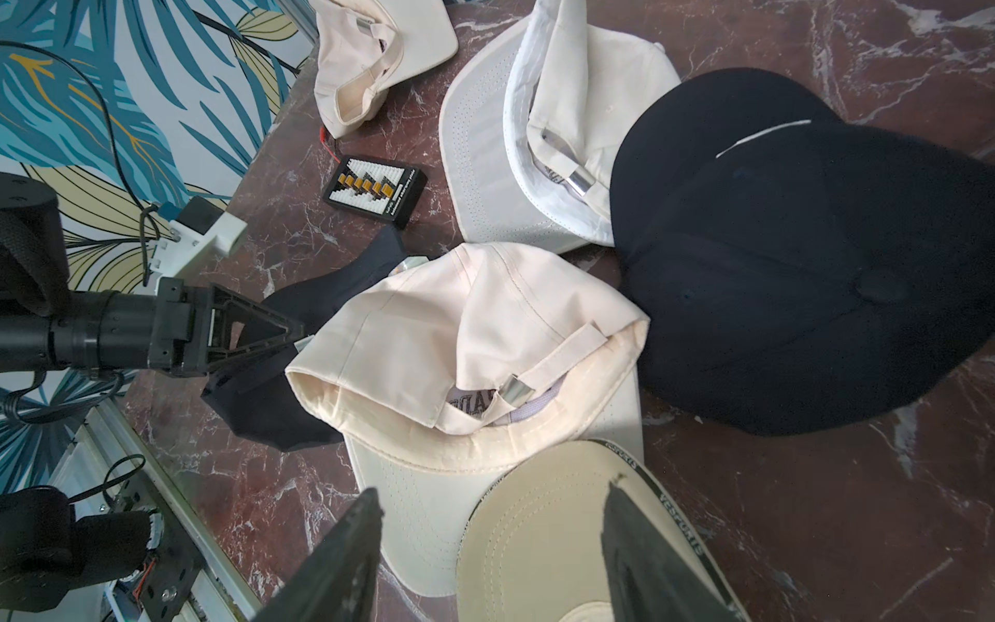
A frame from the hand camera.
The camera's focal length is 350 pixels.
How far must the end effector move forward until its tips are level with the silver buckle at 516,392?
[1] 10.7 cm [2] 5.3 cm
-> 1
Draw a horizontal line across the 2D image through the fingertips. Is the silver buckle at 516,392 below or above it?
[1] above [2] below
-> 1
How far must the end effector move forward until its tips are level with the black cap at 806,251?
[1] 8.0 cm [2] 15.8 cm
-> 1
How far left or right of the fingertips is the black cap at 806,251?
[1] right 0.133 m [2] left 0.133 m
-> 1
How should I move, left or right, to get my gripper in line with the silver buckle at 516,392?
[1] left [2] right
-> 2
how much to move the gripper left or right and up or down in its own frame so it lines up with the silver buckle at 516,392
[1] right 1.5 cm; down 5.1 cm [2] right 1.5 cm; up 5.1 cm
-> 1
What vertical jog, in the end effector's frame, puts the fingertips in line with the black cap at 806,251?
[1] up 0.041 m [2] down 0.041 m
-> 1
